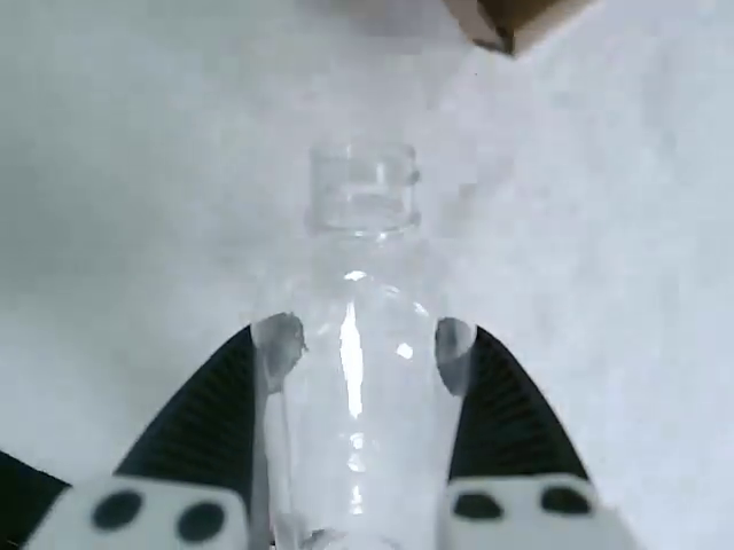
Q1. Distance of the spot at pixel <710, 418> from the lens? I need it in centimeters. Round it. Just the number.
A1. 22

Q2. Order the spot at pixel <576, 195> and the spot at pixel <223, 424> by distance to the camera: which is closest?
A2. spot at pixel <223, 424>

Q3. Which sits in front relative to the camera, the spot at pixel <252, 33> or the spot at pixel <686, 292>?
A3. spot at pixel <252, 33>

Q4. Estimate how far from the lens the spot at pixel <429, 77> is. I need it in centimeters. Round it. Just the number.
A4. 17

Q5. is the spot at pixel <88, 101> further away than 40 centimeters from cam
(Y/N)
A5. N.

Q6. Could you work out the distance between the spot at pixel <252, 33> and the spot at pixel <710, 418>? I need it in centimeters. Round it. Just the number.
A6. 24

